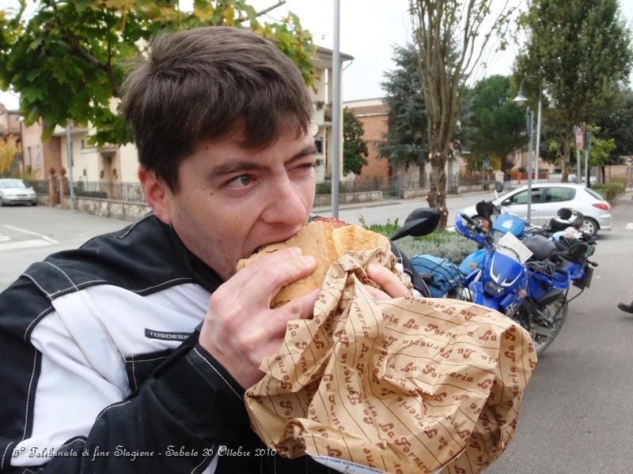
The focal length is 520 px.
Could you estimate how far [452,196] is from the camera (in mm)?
40281

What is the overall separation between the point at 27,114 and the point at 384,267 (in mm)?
3343

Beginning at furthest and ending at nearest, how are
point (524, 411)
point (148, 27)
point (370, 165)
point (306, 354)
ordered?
point (370, 165) → point (524, 411) → point (148, 27) → point (306, 354)

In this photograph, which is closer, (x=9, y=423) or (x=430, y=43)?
(x=9, y=423)

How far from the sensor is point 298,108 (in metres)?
1.36

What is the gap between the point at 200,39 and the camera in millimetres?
1354

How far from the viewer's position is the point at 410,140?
39.5 meters

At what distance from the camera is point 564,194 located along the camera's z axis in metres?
15.8

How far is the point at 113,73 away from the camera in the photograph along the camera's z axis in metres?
3.82

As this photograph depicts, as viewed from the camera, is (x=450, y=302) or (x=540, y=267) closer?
(x=450, y=302)

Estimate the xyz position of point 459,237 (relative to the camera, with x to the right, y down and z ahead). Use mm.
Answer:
(2020, 6, 7316)

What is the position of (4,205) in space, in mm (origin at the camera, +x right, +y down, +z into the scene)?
(-18524, -1902, 30703)

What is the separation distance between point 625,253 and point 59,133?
3681 centimetres

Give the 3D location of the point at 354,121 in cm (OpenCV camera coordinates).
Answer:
(318, -961, 4291)

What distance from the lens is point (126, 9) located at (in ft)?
11.1

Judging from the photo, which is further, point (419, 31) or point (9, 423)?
point (419, 31)

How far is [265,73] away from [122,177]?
112ft

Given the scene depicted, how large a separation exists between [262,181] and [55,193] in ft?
109

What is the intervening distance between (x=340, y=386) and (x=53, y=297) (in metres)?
0.70

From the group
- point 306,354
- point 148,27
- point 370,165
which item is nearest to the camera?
point 306,354

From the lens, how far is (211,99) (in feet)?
4.01

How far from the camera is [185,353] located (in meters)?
1.13

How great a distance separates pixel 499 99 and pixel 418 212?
61062 millimetres
